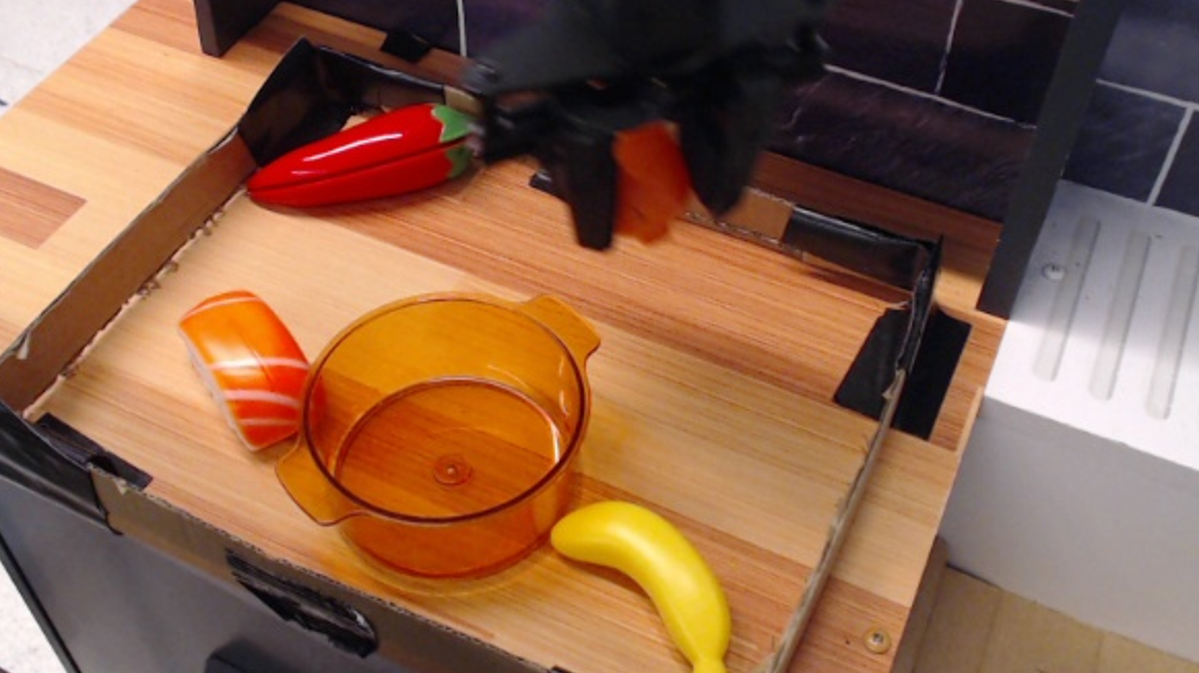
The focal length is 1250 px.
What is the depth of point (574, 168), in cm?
32.6
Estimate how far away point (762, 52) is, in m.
0.332
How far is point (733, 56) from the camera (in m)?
0.332
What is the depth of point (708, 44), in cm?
31.5
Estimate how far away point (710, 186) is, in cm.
36.3
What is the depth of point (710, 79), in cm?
33.5
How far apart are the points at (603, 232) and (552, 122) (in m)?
0.043
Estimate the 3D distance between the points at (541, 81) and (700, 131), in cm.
6.7
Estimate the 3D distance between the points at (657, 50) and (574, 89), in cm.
2.5
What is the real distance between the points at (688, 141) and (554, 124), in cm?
6.6
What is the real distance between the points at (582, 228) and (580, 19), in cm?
5.8
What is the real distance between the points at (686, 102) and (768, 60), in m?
0.024
